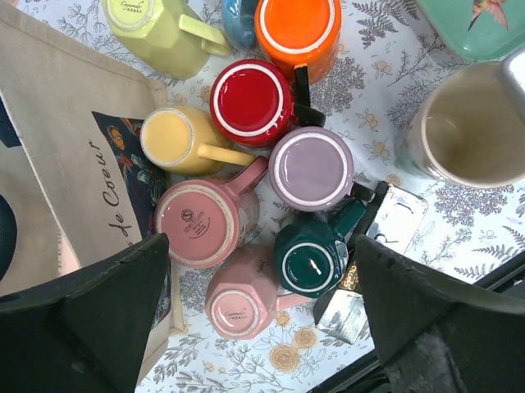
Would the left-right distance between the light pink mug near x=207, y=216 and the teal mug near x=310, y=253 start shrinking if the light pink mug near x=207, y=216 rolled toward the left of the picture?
No

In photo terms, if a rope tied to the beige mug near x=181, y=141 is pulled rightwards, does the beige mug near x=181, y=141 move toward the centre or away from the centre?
Toward the centre

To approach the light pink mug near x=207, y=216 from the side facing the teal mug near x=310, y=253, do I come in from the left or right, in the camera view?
Right

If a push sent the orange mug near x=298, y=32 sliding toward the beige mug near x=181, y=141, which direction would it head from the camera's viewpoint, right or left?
Left

